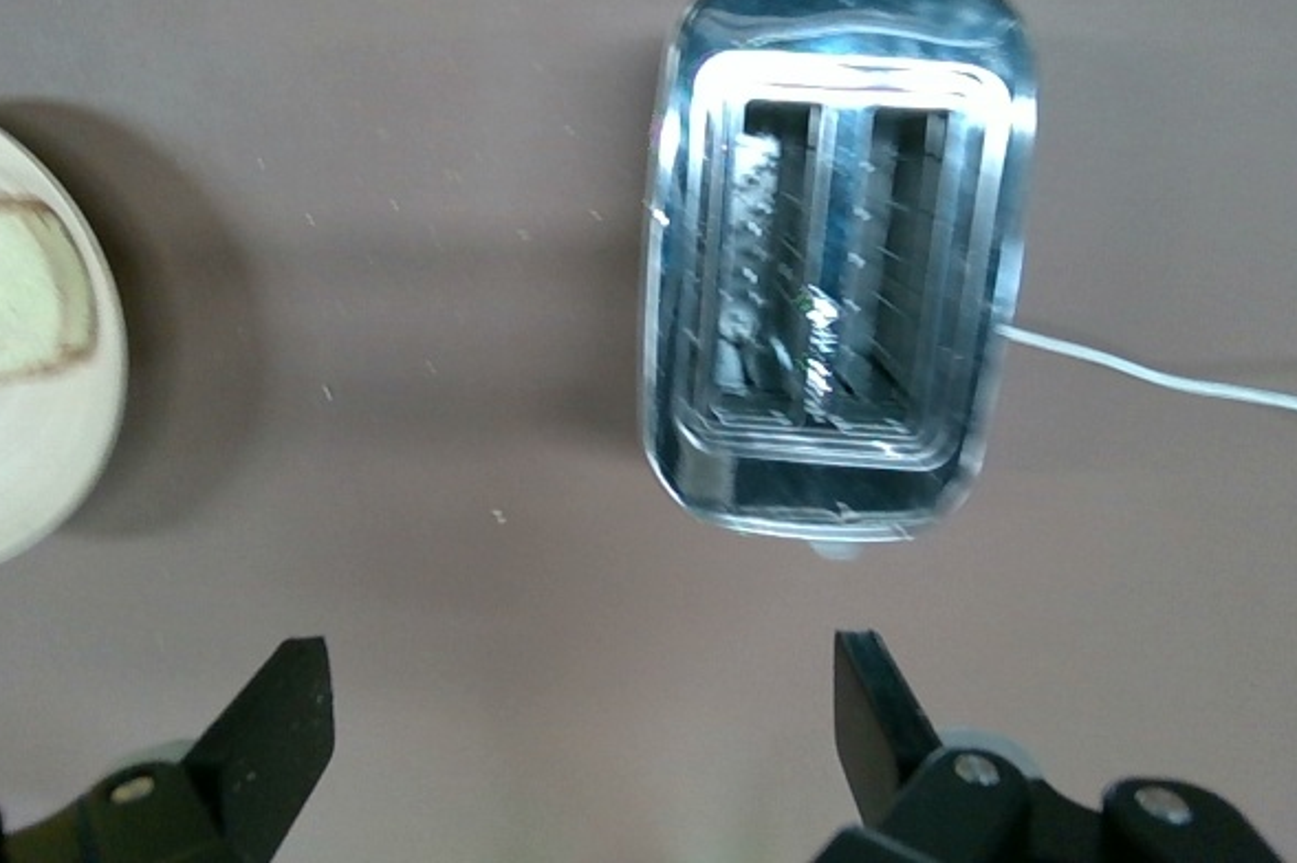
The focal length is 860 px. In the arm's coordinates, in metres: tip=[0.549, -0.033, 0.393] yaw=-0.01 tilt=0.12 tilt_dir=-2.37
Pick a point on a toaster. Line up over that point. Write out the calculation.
Toaster: pixel (835, 337)
Spot straight below the gripper: (653, 373)
Offset right in the image ≈ 0.079 m
Offset up in the image ≈ 0.017 m
Image right, in the arm's axes = (cos(yaw), sin(yaw)) = (cos(-0.01), sin(-0.01)) = (1.000, -0.010)
Image up, in the arm's axes = (-sin(yaw), cos(yaw)) = (0.010, 1.000)
Move = offset right * image right + offset up * image up = 0.079 * (1.000, -0.010) + 0.017 * (0.010, 1.000) = (0.079, 0.016) m
Goal = tip + move = (0.549, -0.033) + (0.079, 0.016) = (0.628, -0.017) m
Length of the move = sqrt(0.079^2 + 0.016^2) = 0.081 m
Lined up before the move (within 0.02 m)? 0.081 >= 0.02, so no
